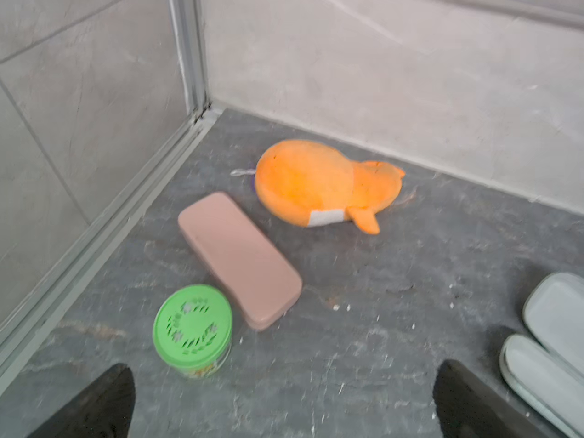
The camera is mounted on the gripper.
Which is the more distant of the pink oblong case at column 238, row 259 and the green-lidded tub at column 192, row 327?
[1] the green-lidded tub
[2] the pink oblong case
2
Give your best guess for how wide the green-lidded tub at column 192, row 327 is.
[1] 3.4 cm
[2] 1.7 cm
[3] 7.2 cm
[4] 0.8 cm
3
Measure the straight-line distance from the orange plush whale at column 322, row 184 to the green-lidded tub at column 192, row 327.
[1] 19.5 cm
[2] 28.6 cm
1
